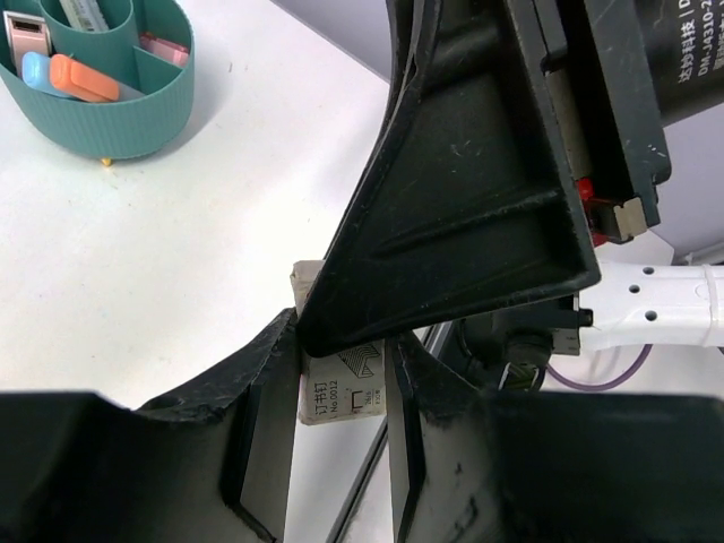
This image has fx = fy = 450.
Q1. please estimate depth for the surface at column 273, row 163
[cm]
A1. 46.7 cm.

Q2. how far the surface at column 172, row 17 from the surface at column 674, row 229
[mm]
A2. 655 mm.

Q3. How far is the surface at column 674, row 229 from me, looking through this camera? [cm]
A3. 60.5 cm.

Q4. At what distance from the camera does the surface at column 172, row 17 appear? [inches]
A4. 14.9 in.

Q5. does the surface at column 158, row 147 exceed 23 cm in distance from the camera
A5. Yes.

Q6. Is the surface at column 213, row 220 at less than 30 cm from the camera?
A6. No.

